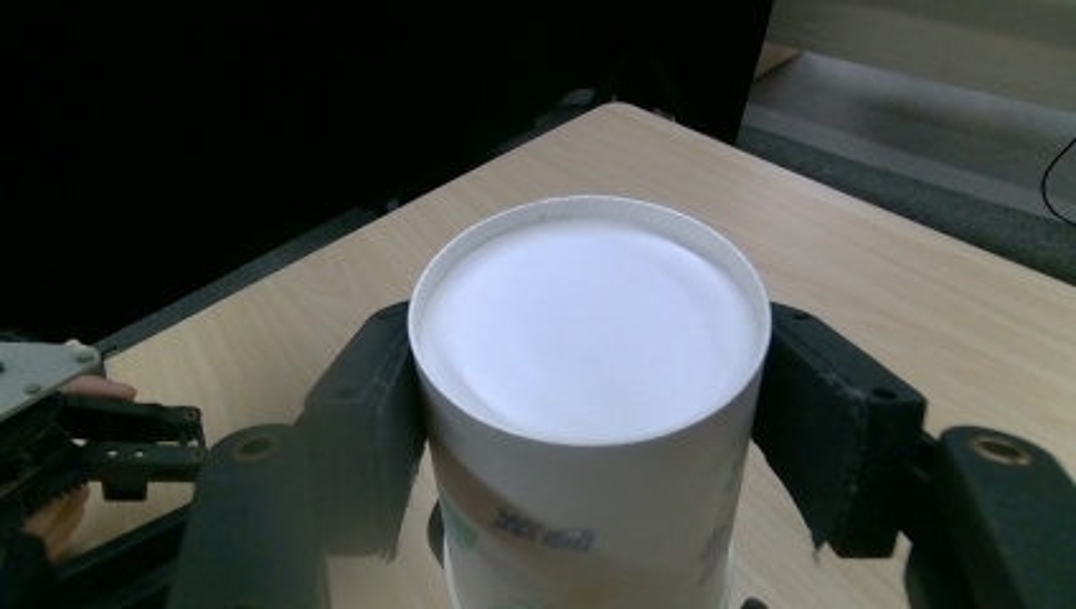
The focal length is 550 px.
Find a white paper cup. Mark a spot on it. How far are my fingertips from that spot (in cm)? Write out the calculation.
Where the fingertips would meet: pixel (580, 336), depth ≈ 11.2 cm
White paper cup: pixel (587, 323), depth ≈ 8.3 cm
Ahead = object depth − fingertip depth = 8.3 − 11.2 = -2.9 cm
Right of the fingertips ≈ -0.1 cm
Down from the fingertips ≈ -0.4 cm
Total distance = √(ahead² + right² + down²) = √((-2.9)² + (-0.1)² + (-0.4)²) = 2.9 cm
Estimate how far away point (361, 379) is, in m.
0.074
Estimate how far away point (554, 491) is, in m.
0.071
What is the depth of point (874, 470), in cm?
7.0
